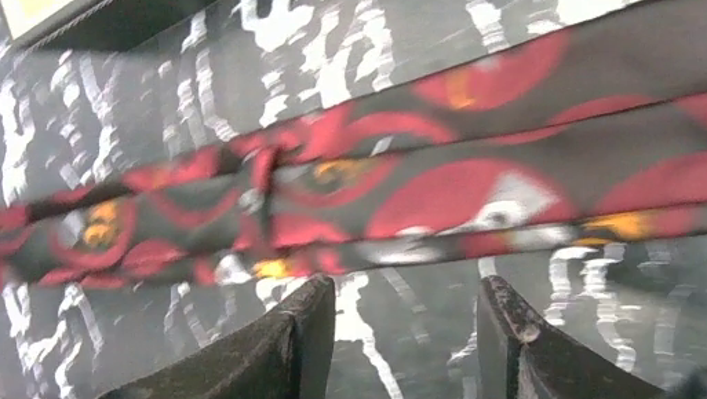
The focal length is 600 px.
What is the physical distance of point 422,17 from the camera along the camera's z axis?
214 millimetres

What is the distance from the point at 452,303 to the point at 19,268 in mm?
263

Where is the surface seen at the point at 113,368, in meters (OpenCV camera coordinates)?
(-0.132, 0.095, 0.350)

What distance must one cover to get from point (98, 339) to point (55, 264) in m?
0.048

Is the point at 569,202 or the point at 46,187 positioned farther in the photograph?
the point at 46,187

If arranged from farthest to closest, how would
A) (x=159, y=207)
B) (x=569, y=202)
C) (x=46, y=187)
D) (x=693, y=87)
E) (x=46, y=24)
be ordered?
(x=46, y=187) → (x=159, y=207) → (x=46, y=24) → (x=569, y=202) → (x=693, y=87)

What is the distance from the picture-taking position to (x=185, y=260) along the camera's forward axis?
0.957ft

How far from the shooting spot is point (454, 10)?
207mm

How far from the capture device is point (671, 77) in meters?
0.172

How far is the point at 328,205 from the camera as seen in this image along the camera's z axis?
23.6 cm

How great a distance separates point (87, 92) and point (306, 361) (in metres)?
0.249

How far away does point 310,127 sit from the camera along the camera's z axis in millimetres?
245

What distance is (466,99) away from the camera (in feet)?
0.684

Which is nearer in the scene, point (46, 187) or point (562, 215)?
point (562, 215)

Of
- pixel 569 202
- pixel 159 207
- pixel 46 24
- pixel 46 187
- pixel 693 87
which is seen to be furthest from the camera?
pixel 46 187

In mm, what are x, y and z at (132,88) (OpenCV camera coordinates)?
(-103, -52, 300)

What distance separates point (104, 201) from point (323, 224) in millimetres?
137

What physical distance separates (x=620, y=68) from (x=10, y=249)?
335mm

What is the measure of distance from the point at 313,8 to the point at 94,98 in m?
0.139

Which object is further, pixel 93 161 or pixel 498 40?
pixel 93 161

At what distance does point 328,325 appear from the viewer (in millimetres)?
148

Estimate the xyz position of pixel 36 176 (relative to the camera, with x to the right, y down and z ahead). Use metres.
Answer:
(-0.173, -0.012, 0.354)

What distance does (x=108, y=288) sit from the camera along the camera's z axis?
33.9 centimetres
